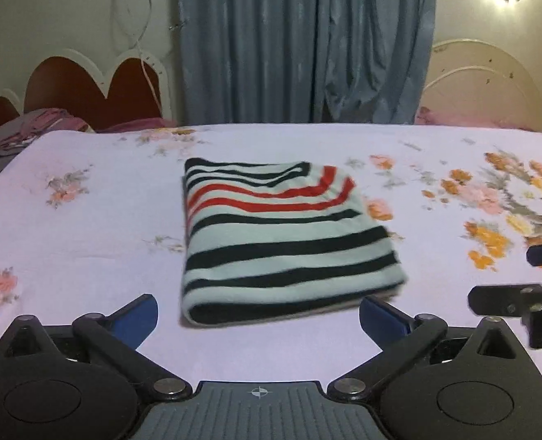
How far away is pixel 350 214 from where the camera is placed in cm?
34.1

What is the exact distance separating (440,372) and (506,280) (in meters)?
0.35

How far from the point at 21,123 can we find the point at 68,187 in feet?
3.52

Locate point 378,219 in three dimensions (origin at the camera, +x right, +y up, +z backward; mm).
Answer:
(150, 1, -413)

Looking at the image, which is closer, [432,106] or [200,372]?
[200,372]

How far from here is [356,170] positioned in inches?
20.86

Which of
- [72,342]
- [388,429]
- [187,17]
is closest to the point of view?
[388,429]

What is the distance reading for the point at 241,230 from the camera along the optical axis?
1.002 feet

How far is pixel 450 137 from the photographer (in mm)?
692

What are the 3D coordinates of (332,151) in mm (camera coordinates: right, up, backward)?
(121, 135, -586)

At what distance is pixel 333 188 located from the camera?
0.40 metres

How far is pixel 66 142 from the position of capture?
0.59 meters

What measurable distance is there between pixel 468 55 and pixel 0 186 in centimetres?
242.4

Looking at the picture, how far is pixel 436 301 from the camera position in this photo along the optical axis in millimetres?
283

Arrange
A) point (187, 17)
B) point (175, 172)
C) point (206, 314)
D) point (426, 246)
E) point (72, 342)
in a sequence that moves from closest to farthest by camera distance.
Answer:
point (72, 342)
point (206, 314)
point (426, 246)
point (175, 172)
point (187, 17)

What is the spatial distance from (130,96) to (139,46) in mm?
298

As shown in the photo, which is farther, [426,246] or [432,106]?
[432,106]

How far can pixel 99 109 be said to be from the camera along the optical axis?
150.2 centimetres

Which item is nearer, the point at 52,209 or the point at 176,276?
the point at 176,276

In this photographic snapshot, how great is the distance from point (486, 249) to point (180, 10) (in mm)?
1640

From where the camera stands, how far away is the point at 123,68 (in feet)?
4.68

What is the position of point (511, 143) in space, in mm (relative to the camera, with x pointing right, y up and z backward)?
(725, 232, -691)
